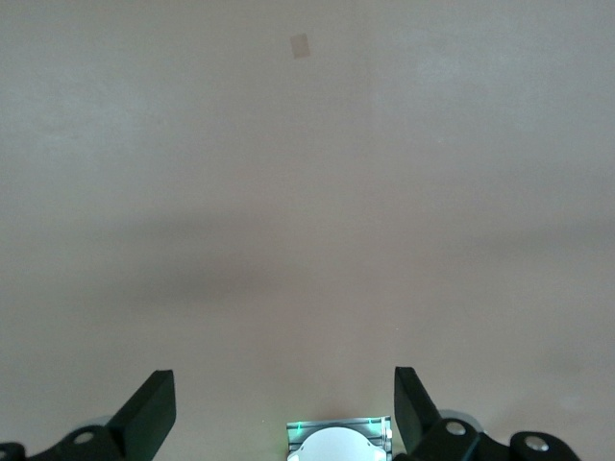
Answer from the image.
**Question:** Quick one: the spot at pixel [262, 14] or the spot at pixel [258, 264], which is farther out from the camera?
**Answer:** The spot at pixel [258, 264] is deeper.

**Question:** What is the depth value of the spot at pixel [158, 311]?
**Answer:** Somewhere near 0.637 m.

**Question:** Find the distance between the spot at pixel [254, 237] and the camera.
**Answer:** It's about 0.598 m away.

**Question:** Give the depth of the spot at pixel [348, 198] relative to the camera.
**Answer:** 0.579 m or so.

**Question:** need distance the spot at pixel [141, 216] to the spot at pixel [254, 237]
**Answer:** They're about 0.182 m apart.

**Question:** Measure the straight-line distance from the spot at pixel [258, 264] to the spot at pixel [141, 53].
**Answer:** Roughly 0.356 m in a straight line.

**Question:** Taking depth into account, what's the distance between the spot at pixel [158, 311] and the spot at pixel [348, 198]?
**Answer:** It's about 0.376 m.

